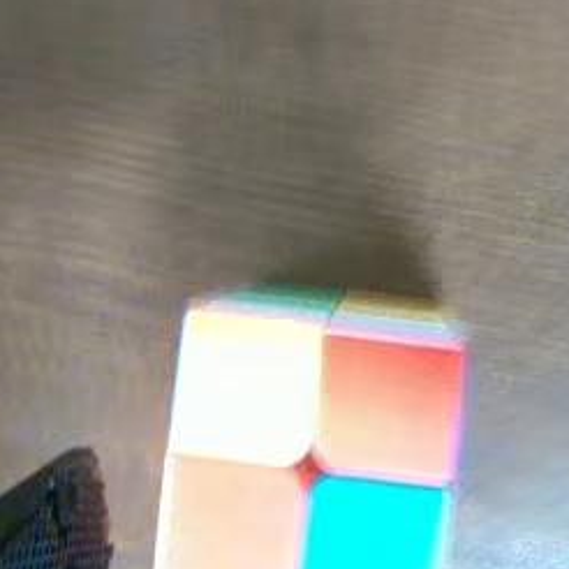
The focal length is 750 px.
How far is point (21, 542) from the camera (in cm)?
7.1
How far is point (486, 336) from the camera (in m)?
0.180
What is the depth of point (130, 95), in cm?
18.3
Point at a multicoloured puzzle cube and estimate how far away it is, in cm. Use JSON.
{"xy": [313, 440], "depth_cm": 13.0}
